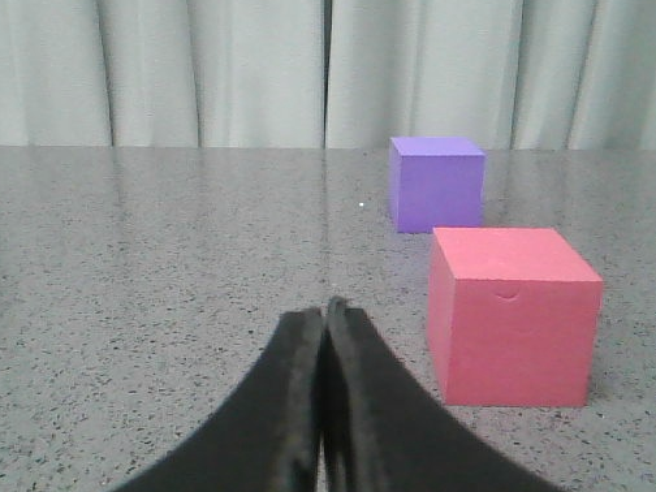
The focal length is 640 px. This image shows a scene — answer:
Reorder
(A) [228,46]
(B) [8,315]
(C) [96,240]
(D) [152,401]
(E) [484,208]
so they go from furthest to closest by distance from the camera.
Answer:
(A) [228,46] > (E) [484,208] > (C) [96,240] > (B) [8,315] > (D) [152,401]

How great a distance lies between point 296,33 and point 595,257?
0.40m

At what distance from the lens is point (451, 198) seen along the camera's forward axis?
1.515 ft

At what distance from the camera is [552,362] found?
271 millimetres

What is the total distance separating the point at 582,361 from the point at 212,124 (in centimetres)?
53.6

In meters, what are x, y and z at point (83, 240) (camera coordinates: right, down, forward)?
(-0.173, -0.004, 0.454)

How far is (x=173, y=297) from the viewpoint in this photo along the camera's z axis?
37.1 centimetres

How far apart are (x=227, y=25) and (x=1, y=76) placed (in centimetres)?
25.2

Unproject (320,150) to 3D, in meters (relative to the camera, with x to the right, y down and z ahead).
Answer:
(-0.008, -0.107, 0.710)

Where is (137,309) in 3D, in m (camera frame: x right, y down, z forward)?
(-0.106, 0.035, 0.359)

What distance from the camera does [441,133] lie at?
71.5 cm

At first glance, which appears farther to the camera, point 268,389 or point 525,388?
point 525,388

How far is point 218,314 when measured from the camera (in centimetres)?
35.3

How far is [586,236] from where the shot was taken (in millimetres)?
469

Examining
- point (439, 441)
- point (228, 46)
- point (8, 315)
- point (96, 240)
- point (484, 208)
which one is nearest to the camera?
point (439, 441)

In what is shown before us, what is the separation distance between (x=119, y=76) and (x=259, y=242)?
0.36 meters

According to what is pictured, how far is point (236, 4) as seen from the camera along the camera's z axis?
0.66 meters

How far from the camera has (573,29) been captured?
670mm

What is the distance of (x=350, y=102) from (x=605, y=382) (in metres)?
0.47

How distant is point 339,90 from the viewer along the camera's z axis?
68.8 cm

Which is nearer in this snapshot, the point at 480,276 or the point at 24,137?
the point at 480,276

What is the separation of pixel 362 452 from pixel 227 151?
0.65 meters

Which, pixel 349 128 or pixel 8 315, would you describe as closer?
pixel 8 315
